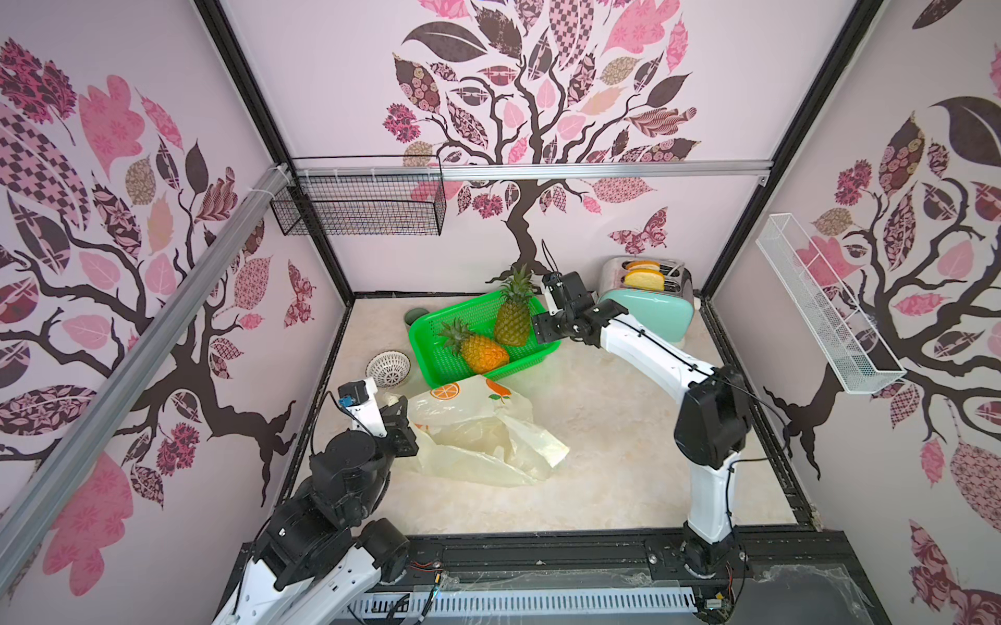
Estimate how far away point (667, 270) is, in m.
1.039
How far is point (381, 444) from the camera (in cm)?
55.3
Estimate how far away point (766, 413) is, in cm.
101.0
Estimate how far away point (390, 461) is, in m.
0.575
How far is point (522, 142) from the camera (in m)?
0.910
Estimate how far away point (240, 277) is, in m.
0.791
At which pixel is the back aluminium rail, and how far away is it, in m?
(438, 171), 0.920 m
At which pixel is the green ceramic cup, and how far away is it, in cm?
(411, 314), 108.9 cm
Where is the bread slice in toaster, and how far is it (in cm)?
(652, 280), 98.8 cm
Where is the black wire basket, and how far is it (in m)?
(333, 206), 1.226 m
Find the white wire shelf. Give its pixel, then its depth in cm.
(790, 253), 83.7 cm
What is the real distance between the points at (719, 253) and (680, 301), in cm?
31.3
